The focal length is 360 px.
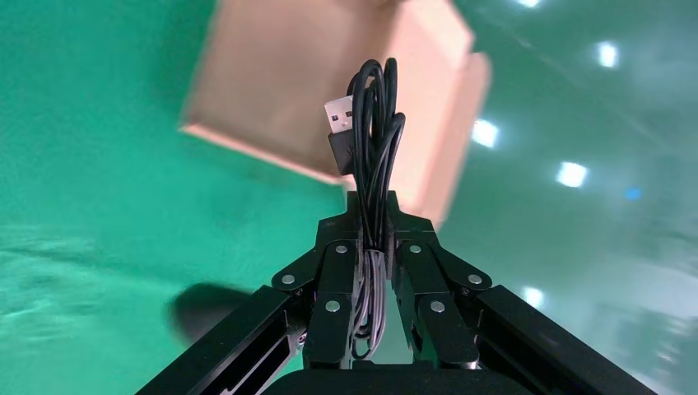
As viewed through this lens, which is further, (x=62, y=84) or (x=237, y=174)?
(x=237, y=174)

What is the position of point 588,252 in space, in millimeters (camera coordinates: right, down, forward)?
(540, 116, 809)

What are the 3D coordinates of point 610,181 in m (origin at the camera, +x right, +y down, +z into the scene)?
(0.586, -0.045, 0.806)

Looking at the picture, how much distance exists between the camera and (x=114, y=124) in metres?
0.349

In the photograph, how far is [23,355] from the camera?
343mm

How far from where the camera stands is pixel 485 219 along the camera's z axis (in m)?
0.628

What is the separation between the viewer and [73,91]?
33.0 cm

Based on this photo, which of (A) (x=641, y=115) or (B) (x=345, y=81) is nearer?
(B) (x=345, y=81)

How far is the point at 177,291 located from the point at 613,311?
3.360 feet

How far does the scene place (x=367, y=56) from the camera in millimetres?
457

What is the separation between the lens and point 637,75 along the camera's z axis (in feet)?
2.595

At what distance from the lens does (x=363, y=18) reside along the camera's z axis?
457mm

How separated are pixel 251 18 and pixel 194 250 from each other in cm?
26.6

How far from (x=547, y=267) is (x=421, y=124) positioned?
0.450 m

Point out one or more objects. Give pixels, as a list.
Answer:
- folded mouse cable [374, 148]
- silver USB plug [339, 115]

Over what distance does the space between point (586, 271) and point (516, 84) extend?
489 mm

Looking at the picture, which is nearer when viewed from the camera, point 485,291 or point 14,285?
point 485,291

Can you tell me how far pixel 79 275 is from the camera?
1.162 feet
